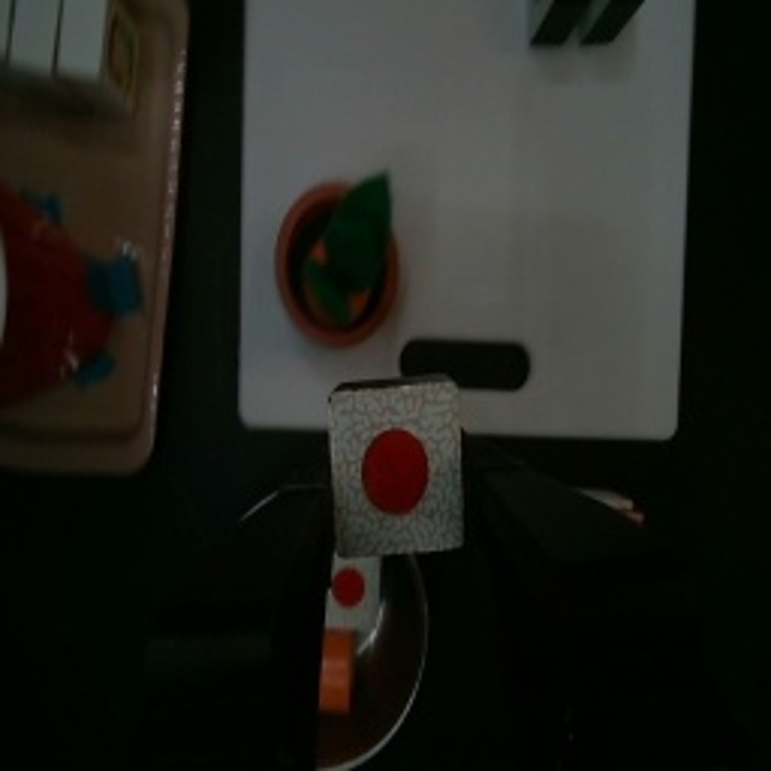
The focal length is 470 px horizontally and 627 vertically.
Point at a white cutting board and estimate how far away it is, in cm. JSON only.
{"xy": [540, 194], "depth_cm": 28.4}
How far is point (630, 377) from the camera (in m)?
0.293
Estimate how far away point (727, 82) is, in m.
0.285
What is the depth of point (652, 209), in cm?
28.8
